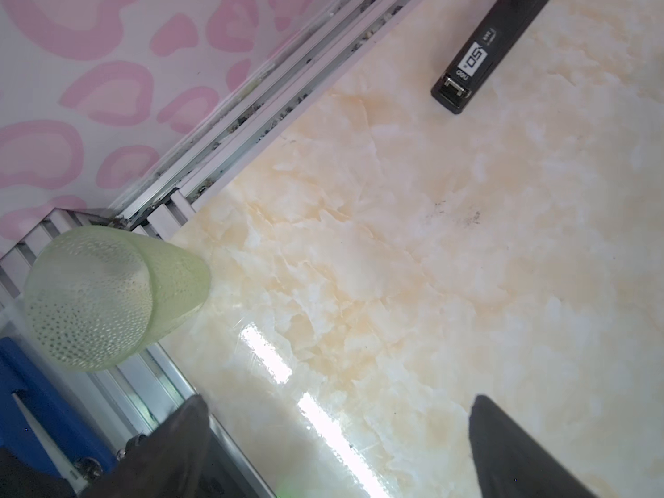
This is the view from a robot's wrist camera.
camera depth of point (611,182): 10.1 inches.
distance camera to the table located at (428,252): 10.3 inches.
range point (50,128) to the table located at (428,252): 12.0 inches.
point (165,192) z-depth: 12.5 inches.
